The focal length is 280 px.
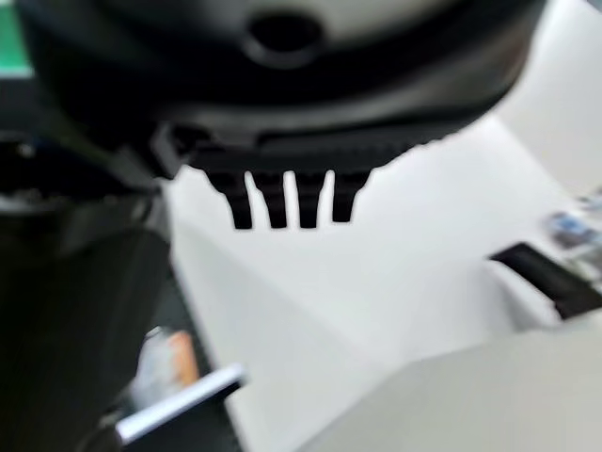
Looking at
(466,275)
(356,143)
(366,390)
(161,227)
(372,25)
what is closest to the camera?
(372,25)

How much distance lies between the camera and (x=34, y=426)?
67mm

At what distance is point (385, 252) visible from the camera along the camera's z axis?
1024mm

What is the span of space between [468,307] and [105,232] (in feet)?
3.913

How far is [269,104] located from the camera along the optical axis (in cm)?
5.0

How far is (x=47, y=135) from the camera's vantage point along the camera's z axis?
0.205ft

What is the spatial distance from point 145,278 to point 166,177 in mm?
32

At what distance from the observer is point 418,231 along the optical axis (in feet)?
3.725

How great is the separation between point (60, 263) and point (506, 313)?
4.385ft

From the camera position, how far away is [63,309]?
65mm

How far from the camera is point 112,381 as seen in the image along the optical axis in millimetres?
88

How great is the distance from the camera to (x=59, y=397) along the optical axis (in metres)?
0.071

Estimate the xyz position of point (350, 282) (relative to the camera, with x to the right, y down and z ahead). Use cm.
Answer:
(16.3, 15.4, 91.7)

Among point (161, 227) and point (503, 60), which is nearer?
point (503, 60)

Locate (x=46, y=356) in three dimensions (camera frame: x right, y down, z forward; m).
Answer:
(-0.058, 0.028, 0.065)

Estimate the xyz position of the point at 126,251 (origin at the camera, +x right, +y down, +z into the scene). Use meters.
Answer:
(-0.047, 0.004, 0.076)

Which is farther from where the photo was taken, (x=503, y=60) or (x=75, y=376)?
(x=75, y=376)

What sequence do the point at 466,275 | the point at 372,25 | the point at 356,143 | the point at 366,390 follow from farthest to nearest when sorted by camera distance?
the point at 466,275 > the point at 366,390 > the point at 356,143 > the point at 372,25

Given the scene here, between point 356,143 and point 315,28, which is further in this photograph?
point 356,143

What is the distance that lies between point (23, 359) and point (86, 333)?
0.042 ft

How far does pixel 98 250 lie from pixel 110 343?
3.1 centimetres

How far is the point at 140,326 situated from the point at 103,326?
1.7 centimetres

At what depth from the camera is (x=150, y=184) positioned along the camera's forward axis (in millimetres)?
80
